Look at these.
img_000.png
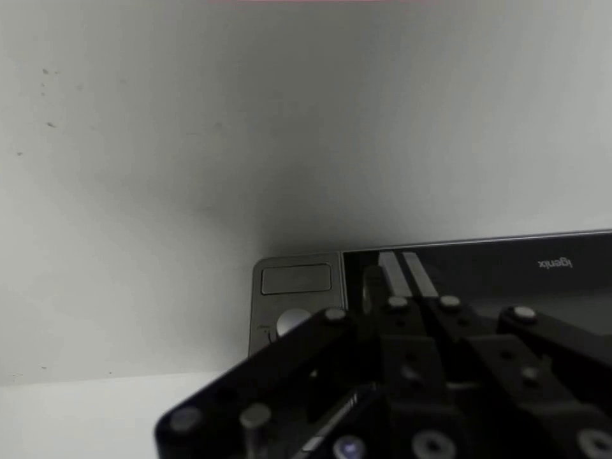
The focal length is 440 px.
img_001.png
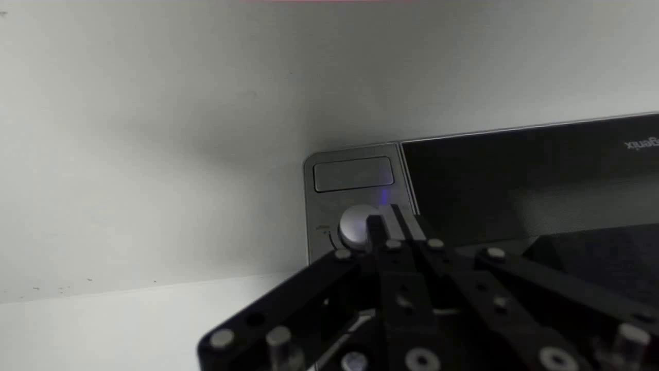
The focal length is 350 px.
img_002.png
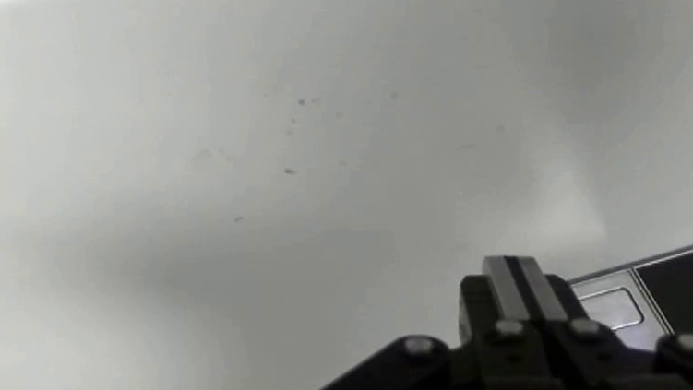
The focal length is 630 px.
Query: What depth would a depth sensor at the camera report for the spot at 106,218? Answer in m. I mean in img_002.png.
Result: Depth: 0.315 m.
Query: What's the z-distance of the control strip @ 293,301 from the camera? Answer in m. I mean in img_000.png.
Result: It's about 0.358 m away.
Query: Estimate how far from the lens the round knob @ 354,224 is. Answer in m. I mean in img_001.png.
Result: I'd say 0.230 m.
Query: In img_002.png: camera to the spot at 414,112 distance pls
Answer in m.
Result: Around 0.299 m.
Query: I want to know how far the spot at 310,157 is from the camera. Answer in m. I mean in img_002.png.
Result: About 0.307 m.
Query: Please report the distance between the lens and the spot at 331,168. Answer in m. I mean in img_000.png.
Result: Its depth is about 0.322 m.
